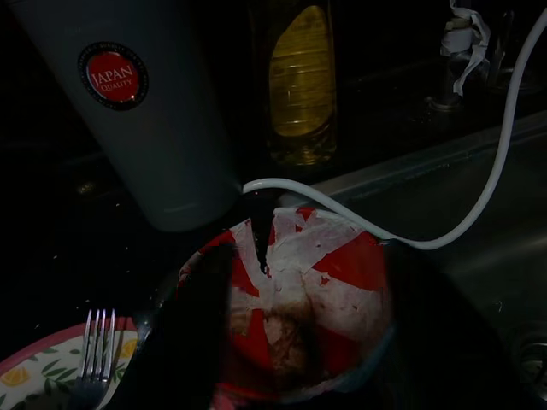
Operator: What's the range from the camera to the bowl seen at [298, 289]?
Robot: ~10.0 inches
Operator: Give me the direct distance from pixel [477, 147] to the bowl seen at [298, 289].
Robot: ~12.5 inches
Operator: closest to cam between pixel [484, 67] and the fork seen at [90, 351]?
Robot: the fork seen at [90, 351]
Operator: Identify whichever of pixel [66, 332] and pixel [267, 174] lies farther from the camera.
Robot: pixel [267, 174]
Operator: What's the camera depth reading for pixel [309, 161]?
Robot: ~16.1 inches
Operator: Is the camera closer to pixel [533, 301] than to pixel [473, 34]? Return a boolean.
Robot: false
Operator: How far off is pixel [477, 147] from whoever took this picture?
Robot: ~16.9 inches
